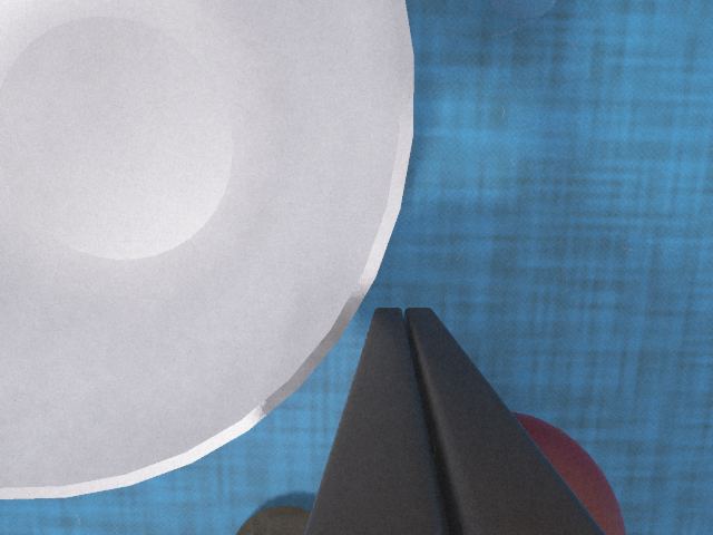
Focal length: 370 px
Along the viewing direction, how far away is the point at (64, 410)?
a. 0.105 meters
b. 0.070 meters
a
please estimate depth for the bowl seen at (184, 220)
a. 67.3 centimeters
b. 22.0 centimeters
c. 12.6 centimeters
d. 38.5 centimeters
c
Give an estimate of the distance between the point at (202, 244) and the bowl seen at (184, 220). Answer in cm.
1.0 centimeters
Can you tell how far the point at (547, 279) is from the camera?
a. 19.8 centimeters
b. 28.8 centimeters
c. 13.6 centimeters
c
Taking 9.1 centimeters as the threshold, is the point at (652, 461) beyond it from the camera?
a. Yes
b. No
a
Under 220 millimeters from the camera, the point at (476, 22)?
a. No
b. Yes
b
